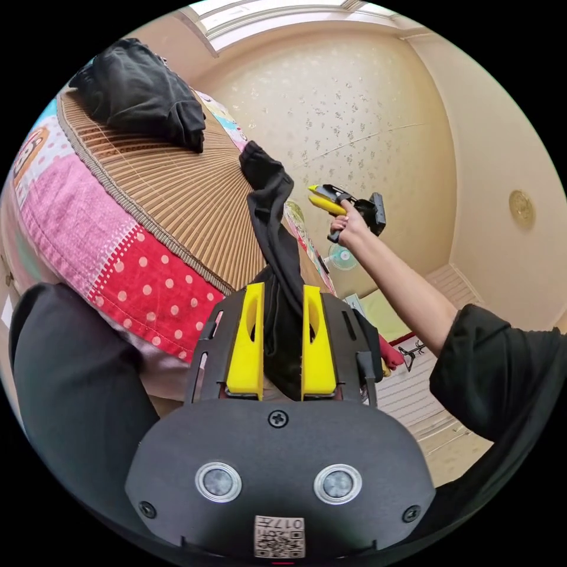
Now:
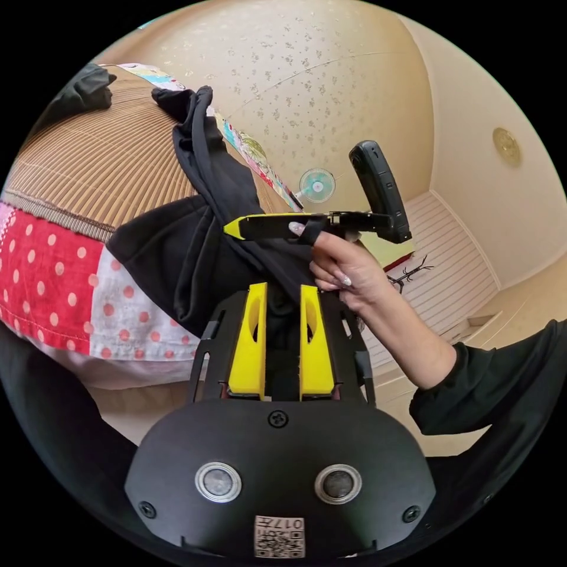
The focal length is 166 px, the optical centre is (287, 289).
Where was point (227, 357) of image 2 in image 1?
on the gripper
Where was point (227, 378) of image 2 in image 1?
on the gripper
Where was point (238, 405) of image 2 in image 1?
on the gripper
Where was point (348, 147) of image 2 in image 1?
hidden
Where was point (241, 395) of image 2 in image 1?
on the gripper
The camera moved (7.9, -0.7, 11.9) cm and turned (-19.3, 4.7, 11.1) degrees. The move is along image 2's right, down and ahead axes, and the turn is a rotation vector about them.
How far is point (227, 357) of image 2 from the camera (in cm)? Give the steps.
Same point in image 1: it moves with the camera, so can't triangulate
Depth: about 7.1 cm
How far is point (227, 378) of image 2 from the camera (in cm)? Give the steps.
Same point in image 1: it moves with the camera, so can't triangulate
Depth: about 6.3 cm
